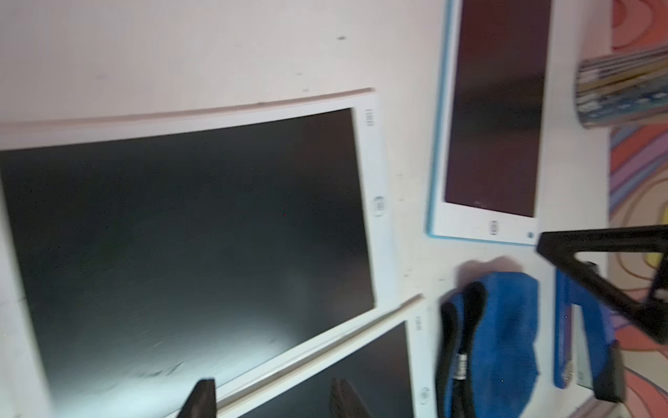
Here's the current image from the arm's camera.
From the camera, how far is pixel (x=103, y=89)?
14.8 cm or so.

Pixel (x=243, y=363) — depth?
The depth is 20.7 cm.

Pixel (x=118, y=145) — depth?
Close to 15.4 cm.

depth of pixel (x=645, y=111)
About 46.7 cm from the camera.

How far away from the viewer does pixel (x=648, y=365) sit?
It's about 62.3 cm away.

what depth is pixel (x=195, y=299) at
It's 18.5 cm away.

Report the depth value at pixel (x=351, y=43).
Estimated at 24.8 cm.

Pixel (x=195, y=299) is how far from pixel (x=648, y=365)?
Roughly 70.7 cm in a straight line.

